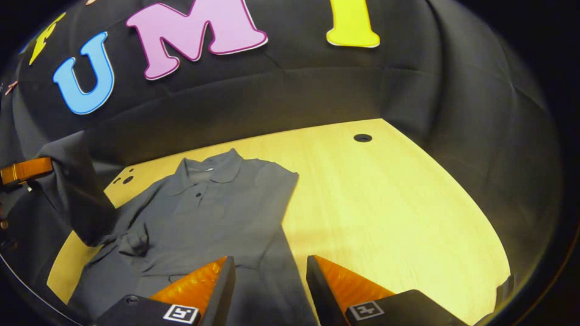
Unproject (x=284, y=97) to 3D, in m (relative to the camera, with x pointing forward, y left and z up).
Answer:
(0.543, 0.011, 0.218)

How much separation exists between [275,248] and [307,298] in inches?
3.83

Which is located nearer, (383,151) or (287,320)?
(287,320)

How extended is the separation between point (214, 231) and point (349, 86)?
55.8 cm

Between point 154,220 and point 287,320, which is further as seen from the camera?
point 154,220

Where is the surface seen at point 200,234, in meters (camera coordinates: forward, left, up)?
(0.298, 0.155, -0.142)

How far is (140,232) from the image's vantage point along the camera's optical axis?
306 millimetres

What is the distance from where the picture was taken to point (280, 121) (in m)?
0.611

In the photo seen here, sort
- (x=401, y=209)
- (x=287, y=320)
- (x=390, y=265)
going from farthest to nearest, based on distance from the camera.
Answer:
(x=401, y=209) → (x=390, y=265) → (x=287, y=320)

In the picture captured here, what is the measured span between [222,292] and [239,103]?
0.544 m

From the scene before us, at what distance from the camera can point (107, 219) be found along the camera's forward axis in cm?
33.5

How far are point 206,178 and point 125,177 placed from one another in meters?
0.460

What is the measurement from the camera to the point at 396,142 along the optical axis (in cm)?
47.9

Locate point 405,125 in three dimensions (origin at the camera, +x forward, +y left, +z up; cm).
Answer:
(60.8, -42.1, 15.9)

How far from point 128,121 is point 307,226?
664 mm

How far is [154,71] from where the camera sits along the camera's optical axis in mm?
389

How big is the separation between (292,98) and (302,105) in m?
0.041

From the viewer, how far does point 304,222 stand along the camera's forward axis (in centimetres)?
30.5

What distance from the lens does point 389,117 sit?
2.035 ft

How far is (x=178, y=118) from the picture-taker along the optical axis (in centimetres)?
53.0

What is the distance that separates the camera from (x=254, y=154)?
544mm

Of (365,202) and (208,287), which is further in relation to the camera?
(365,202)

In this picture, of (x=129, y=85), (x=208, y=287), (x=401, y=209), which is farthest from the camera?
(x=129, y=85)
